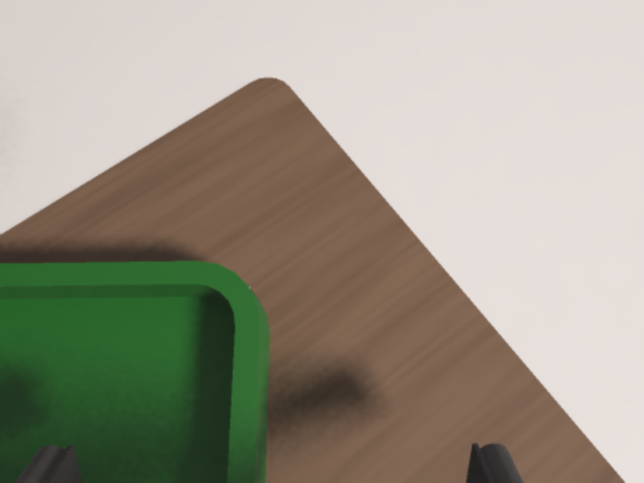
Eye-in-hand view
Query: Euclidean distance, fingertips → pixel (440, 253) (cm)?
Result: 9.6 centimetres
Query: Forward distance along the tool axis, fingertips to pixel (421, 208) (cm)?
Result: 8.2 centimetres
Query: I'm the arm. In my wrist camera, how far is pixel (421, 208) above or below where I'm pointing (cm)?
Result: Up by 4.4 centimetres
Query: Find the left/right offset of pixel (211, 383) relative to the tips of the gripper. Give it in cm.
Result: Left by 2.5 centimetres
Query: So how far away from us is pixel (211, 383) in this picture (cm)?
Result: 16.0 centimetres
Query: In the left-right direction, how far is pixel (421, 208) from the fingers (cm)?
Result: Right by 5.3 centimetres
